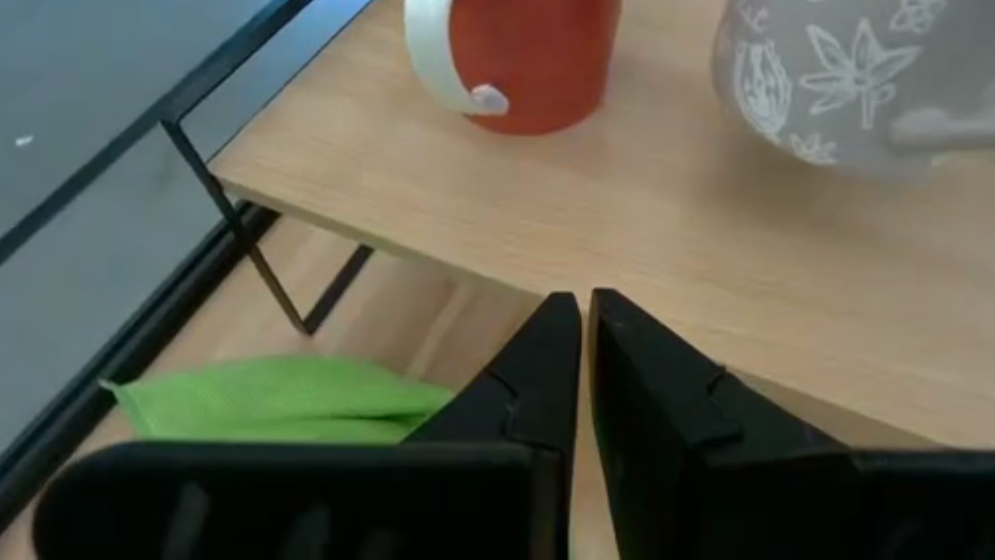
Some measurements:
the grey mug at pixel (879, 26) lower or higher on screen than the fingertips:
higher
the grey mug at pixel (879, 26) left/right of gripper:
right
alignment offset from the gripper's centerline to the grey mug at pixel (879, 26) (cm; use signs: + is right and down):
[8.1, -4.4]
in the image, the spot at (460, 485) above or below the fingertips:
below
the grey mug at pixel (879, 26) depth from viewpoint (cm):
16.4
